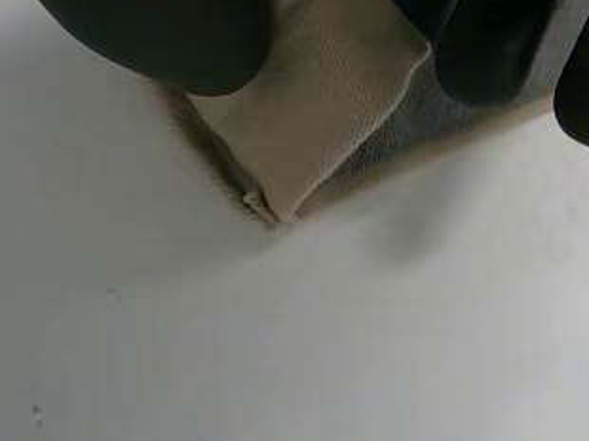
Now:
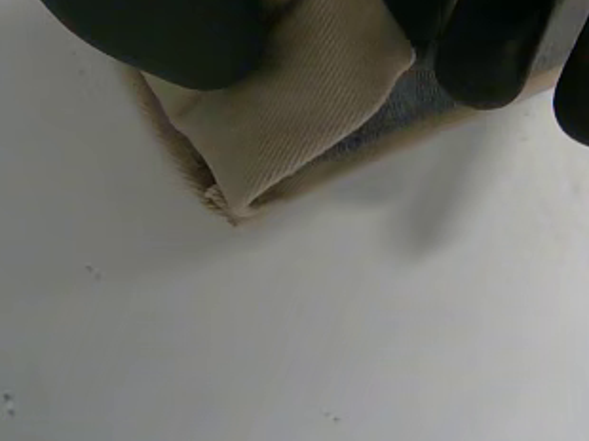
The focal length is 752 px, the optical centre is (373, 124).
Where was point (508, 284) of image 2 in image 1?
[503, 303]
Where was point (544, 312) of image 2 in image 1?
[537, 330]
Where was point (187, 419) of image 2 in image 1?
[200, 429]
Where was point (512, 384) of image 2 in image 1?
[505, 399]
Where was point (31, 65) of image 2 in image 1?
[59, 97]
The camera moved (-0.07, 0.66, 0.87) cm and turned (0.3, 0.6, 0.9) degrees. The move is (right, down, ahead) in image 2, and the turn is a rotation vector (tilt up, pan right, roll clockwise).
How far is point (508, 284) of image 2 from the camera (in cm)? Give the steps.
In image 1: (503, 303)
Lens distortion: small
With the camera's turn undone = (503, 303) rotated by (-0.3, -0.6, -0.9) degrees = (498, 305)
Shift in y = 305 − 284 = 21 px
Pixels from centre = 305 − 124 = 181 px
Depth = (focal length × move down − pixels from centre × move ahead) / shift = (752 × 0.66 − 181 × 0.87) / 21 = (496.32 − 157.47) / 21 = 338.85 / 21 = 16.1 cm
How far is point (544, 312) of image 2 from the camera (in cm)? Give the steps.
In image 1: (537, 330)
Lens distortion: small
With the camera's turn undone = (537, 330) rotated by (-0.3, -0.6, -0.9) degrees = (532, 331)
Shift in y = 331 − 312 = 19 px
Pixels from centre = 331 − 124 = 207 px
Depth = (focal length × move down − pixels from centre × move ahead) / shift = (752 × 0.66 − 207 × 0.87) / 19 = (496.32 − 180.09) / 19 = 316.23 / 19 = 16.6 cm
